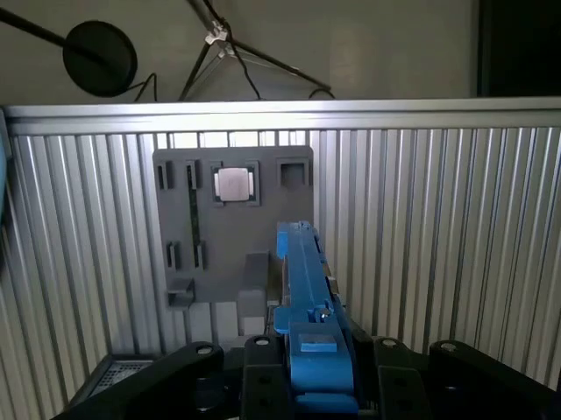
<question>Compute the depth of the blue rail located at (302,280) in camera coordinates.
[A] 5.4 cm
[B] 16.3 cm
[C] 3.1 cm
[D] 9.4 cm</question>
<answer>[B] 16.3 cm</answer>
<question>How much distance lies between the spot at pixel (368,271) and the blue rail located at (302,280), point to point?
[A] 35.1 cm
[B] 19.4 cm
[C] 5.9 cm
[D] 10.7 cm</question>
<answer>[A] 35.1 cm</answer>
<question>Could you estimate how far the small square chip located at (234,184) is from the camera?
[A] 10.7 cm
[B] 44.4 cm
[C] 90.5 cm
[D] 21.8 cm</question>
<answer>[B] 44.4 cm</answer>
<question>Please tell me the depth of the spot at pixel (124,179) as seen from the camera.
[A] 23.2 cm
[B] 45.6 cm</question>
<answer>[B] 45.6 cm</answer>
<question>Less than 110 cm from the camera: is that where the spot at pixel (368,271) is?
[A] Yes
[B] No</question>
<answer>[A] Yes</answer>
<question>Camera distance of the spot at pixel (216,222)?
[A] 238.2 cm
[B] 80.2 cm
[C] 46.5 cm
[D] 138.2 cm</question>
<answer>[C] 46.5 cm</answer>
